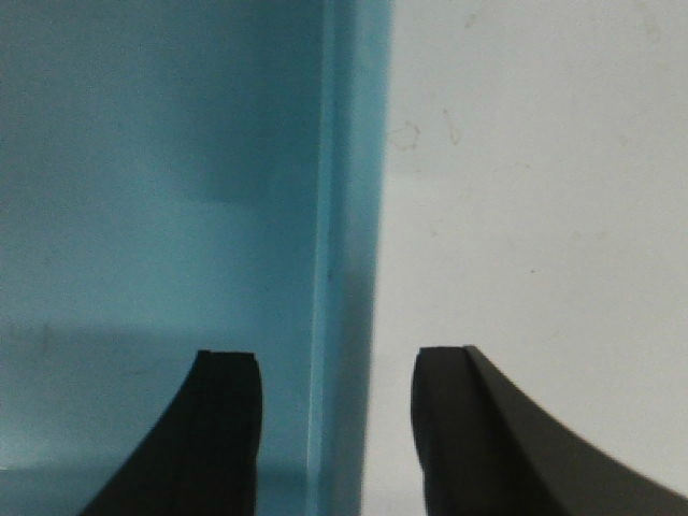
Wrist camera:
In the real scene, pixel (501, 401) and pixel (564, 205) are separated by 0.109 m, point to point.
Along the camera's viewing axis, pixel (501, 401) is 0.088 m out.
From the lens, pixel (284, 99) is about 0.156 m away.
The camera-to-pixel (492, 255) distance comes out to 0.181 m.
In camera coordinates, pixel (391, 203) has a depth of 0.185 m.
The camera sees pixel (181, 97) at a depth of 0.153 m.
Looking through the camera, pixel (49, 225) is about 0.160 m away.
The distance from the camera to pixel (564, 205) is 0.178 m.
